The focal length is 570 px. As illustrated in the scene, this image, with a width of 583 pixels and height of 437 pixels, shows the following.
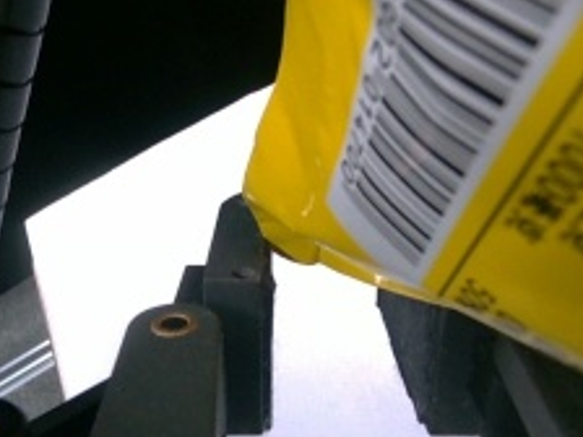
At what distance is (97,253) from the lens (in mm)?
337

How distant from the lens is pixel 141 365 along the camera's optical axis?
0.066 meters

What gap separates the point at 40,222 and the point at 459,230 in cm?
37.1

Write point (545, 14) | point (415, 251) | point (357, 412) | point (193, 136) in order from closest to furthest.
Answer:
1. point (545, 14)
2. point (415, 251)
3. point (357, 412)
4. point (193, 136)

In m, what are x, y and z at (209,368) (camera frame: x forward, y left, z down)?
(0.066, 0.010, 0.017)

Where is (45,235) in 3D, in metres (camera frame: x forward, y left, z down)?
(0.366, 0.160, 0.011)

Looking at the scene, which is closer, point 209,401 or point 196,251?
point 209,401

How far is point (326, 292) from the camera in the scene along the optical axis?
26.4 centimetres

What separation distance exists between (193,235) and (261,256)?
240mm

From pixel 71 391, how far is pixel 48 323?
0.054m

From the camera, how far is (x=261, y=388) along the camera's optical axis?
0.085 metres

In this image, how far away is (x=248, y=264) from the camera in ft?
0.276

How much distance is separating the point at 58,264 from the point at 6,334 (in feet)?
3.777

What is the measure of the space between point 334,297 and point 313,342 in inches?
0.95

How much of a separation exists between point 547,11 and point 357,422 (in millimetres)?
197

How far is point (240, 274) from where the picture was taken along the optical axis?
82mm

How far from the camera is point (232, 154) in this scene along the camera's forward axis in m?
0.361

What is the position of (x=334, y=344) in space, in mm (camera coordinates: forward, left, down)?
(244, -18, 54)

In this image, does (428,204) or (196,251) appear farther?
(196,251)

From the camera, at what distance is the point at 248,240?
3.56 inches

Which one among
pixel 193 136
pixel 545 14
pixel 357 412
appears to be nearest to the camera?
pixel 545 14

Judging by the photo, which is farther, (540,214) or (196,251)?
(196,251)

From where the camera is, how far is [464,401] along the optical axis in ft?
0.274
